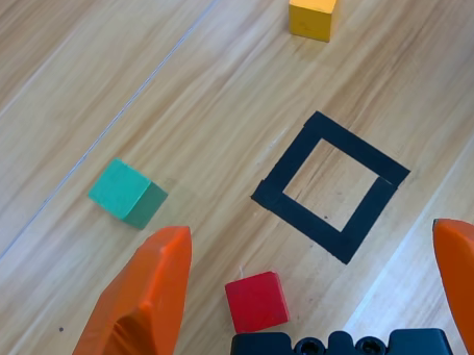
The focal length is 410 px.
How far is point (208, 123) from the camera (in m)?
0.385
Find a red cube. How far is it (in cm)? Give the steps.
Position in the image: (257, 304)
Edges: (230, 310), (282, 295)
Apparent size = sqrt((282 - 230)^2 + (310 - 295)^2) = 54 px
Real size: about 4.0 cm
Distance = focal length * real size / apparent size = 410 * 4.0 / 54 = 30.4 cm
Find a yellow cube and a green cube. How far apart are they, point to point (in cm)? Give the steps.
Yellow cube: at (313, 7), depth: about 35.9 cm
Green cube: at (123, 191), depth: about 33.2 cm
Gap in the image plane: about 22.6 cm
Depth gap = 35.9 - 33.2 = 2.7 cm
Straight-line distance = sqrt(gap in the image plane^2 + depth gap^2) = sqrt(22.6^2 + 2.7^2) = 22.8 cm
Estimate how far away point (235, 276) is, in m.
0.352
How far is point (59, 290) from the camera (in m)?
0.358
